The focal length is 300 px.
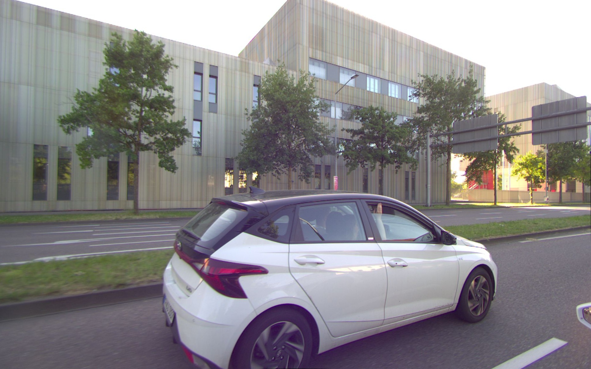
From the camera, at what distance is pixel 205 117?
26415 millimetres

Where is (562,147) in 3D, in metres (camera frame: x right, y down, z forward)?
(40.66, -5.82, 46.47)

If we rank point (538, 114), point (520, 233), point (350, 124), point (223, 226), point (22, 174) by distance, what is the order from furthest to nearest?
1. point (350, 124)
2. point (538, 114)
3. point (22, 174)
4. point (520, 233)
5. point (223, 226)

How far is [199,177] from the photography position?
26132 mm

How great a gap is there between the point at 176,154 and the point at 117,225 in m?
13.4

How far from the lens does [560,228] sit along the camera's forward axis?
11.1m

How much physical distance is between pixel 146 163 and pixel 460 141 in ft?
92.1

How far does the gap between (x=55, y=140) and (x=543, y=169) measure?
63.1 meters

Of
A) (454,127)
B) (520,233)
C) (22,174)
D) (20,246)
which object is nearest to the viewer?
(20,246)

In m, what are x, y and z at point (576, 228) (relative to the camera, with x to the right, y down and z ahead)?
(10.78, 1.53, 11.70)

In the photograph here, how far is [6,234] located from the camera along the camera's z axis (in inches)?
383

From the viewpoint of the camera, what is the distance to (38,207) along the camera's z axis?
808 inches

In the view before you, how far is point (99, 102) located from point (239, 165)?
9461 mm

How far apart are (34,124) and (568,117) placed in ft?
124

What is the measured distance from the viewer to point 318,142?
23707 mm

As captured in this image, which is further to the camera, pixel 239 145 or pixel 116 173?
pixel 239 145

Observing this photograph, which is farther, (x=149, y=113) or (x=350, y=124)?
(x=350, y=124)

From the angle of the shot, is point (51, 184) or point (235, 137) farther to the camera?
point (235, 137)

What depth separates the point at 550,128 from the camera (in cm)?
2301

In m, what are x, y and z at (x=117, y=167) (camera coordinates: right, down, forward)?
(-13.66, -1.42, 22.91)

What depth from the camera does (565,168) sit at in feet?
164

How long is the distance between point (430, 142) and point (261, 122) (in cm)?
2407

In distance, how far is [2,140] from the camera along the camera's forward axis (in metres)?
19.6
